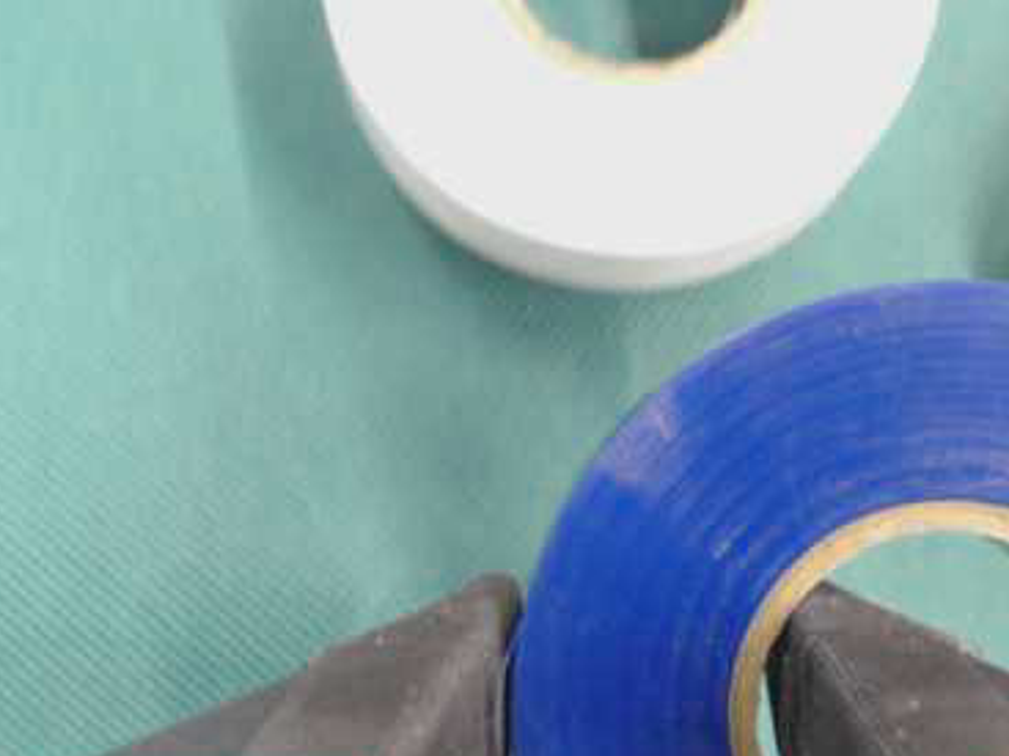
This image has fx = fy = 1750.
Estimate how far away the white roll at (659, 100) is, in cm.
21.0
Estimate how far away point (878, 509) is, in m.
0.145
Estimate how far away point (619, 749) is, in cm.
14.7
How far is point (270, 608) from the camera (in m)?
0.220
